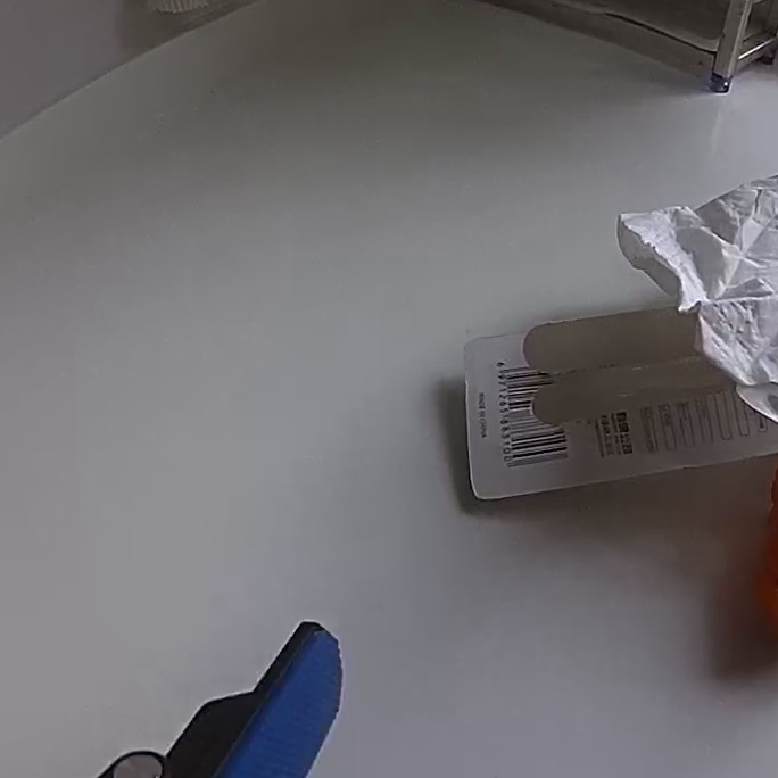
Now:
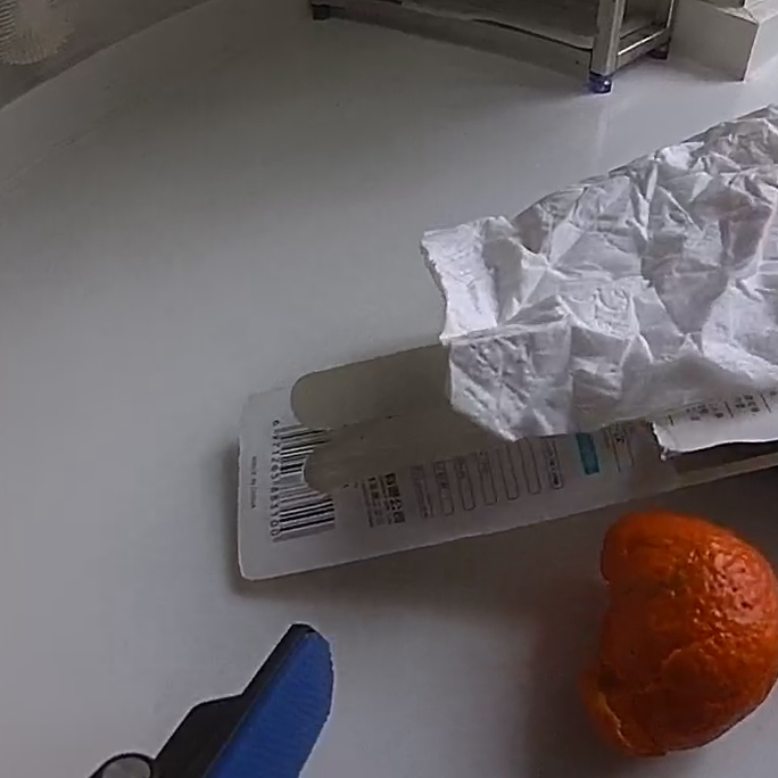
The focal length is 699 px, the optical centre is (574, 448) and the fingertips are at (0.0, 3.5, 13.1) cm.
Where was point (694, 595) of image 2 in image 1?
out of view
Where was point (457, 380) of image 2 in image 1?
[706, 332]
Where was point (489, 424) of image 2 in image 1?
[731, 370]
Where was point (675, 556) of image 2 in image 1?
out of view
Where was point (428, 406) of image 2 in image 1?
[665, 356]
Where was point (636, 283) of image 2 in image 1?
out of view
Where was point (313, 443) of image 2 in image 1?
[539, 383]
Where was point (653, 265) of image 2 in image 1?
out of view
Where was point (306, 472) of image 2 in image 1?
[535, 408]
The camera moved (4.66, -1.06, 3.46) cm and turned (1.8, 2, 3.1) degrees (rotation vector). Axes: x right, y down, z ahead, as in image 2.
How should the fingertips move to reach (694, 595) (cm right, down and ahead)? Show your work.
Same point in image 1: out of view, so can't triangulate
Depth ≈ 12.7 cm
Right of the camera = (x − centre x) × depth ÷ focal length = (694 − 574) × 12.7 ÷ 699 = 2.2 cm
Down from the camera = (y − centre y) × depth ÷ focal length = (595 − 448) × 12.7 ÷ 699 = 2.7 cm
Offset = (right, down, depth) − fingertips = (2.2, 2.7, 12.7) − (0.0, 3.5, 13.1) = (2.2, -0.8, -0.4) cm
Is that point where the fingertips would close? maybe
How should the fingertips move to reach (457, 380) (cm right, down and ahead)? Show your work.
Same point in image 1: (706, 332)
Lens distortion: small
Corrected for the turn = (706, 332) rotated by (-1.8, -2, -3.1) degrees = (675, 349)
Shift in x = 675 − 457 = 218 px
Pixels from centre = 675 − 574 = 101 px
Depth = (focal length × move right − pixels from centre × move ahead) ÷ shift = (699 × 4.66 − 101 × 3.46) ÷ 218 = (3257.34 − 349.46) ÷ 218 = 2907.88 ÷ 218 = 13.3 cm
Right of the camera = (x − centre x) × depth ÷ focal length = (457 − 574) × 13.3 ÷ 699 = -2.2 cm
Down from the camera = (y − centre y) × depth ÷ focal length = (380 − 448) × 13.3 ÷ 699 = -1.3 cm
Offset = (right, down, depth) − fingertips = (-2.2, -1.3, 13.3) − (0.0, 3.5, 13.1) = (-2.2, -4.8, 0.2) cm
Is that point where the fingertips would close? no
